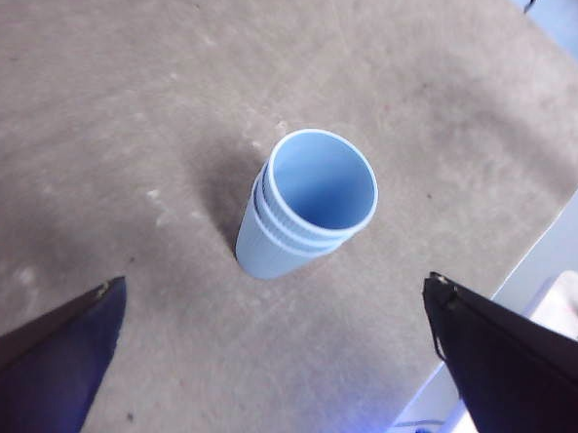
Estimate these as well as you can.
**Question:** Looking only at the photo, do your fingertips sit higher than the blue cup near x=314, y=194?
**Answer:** No.

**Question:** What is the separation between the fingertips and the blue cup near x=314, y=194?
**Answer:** 26.7 centimeters.

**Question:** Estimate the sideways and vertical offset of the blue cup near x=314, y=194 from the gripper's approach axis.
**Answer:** 3.1 centimeters to the right / 6.0 centimeters down.

